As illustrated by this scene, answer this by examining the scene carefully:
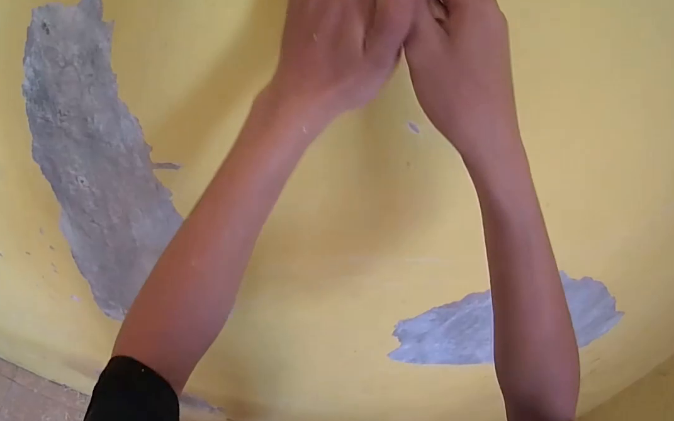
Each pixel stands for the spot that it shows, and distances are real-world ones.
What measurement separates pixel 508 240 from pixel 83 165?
1.553 ft

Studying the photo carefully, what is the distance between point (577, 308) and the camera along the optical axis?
0.594m

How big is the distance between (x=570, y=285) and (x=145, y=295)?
1.966 ft

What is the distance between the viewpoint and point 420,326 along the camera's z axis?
65.1 centimetres

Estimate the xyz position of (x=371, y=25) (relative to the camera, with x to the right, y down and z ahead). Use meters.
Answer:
(0.023, -0.106, 0.204)

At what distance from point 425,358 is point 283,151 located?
639mm

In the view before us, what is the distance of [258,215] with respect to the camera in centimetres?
26.3

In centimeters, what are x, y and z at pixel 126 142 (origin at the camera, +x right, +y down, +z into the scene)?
(-23.6, -7.7, 38.5)

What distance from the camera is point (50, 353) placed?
1.029 m

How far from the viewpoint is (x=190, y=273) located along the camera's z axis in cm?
25.2

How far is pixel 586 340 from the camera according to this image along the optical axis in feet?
2.345

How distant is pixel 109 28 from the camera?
0.943ft

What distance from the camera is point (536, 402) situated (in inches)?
9.88

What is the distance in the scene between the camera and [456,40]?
18.8 cm

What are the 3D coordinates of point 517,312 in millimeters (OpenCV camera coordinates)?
(126, 69, 238)
